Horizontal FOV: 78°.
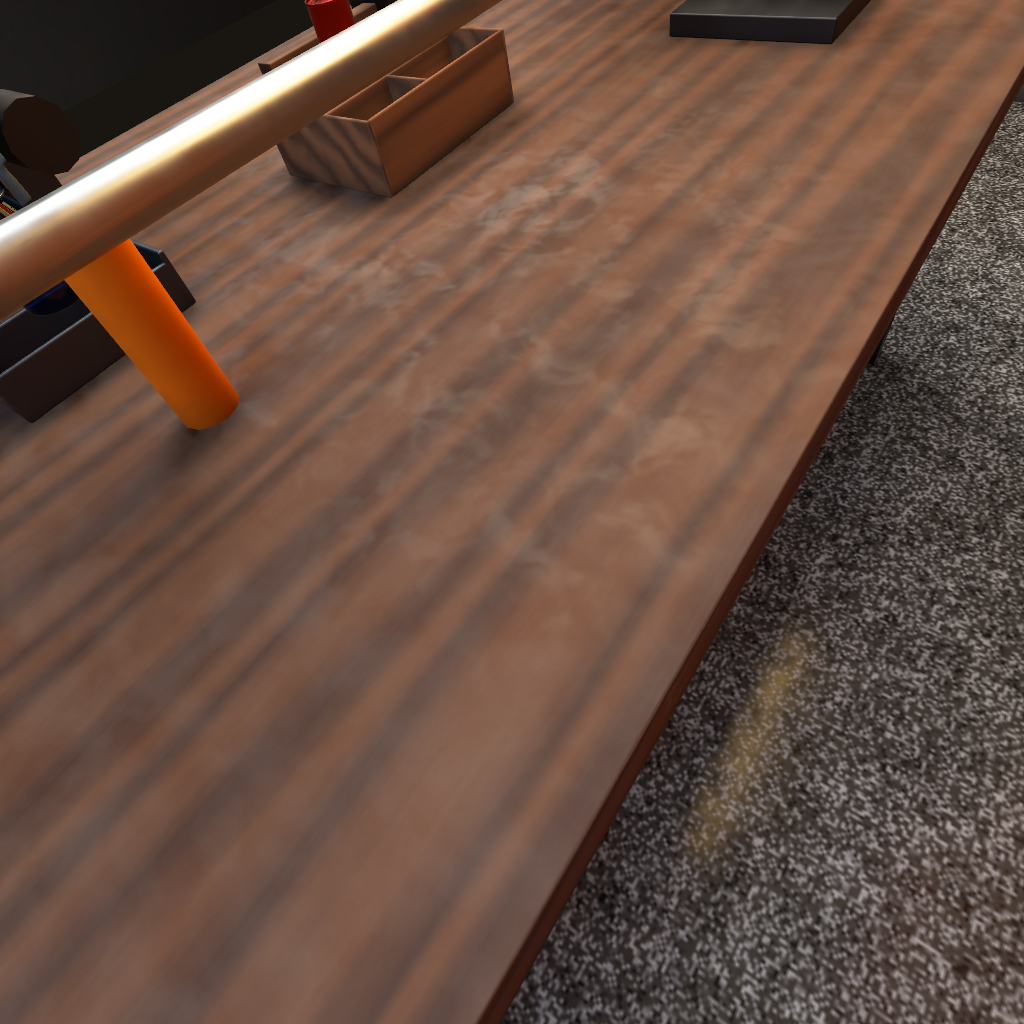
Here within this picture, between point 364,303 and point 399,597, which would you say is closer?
point 399,597

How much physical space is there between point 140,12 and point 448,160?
487.3 cm

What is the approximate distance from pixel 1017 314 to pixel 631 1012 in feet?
5.78

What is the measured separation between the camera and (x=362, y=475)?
0.43 m

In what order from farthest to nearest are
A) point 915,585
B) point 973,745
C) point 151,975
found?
point 915,585 > point 973,745 > point 151,975

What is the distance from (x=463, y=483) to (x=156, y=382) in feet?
0.79

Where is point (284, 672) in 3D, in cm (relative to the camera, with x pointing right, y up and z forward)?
(-12.7, -9.0, 35.0)

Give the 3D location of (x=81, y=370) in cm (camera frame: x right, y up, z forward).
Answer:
(-37.4, 12.3, 54.3)

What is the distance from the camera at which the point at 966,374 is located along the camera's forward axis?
4.851 feet

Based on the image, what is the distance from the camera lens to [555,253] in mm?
550

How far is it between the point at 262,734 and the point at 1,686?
182mm

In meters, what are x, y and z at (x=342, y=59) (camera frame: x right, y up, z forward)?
(-0.105, 0.282, 0.389)

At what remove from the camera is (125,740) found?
0.34 metres

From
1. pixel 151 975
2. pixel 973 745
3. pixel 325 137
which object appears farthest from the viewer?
pixel 973 745

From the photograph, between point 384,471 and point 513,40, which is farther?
point 513,40

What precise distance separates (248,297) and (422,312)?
0.19 metres

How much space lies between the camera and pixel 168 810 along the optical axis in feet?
1.03

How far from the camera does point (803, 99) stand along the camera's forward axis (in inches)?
25.19

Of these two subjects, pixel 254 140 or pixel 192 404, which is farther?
pixel 192 404

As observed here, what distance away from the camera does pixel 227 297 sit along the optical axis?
598 millimetres

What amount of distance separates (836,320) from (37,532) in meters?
0.59

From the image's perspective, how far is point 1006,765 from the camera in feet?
3.28

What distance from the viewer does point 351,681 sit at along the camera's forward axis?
34.0 cm
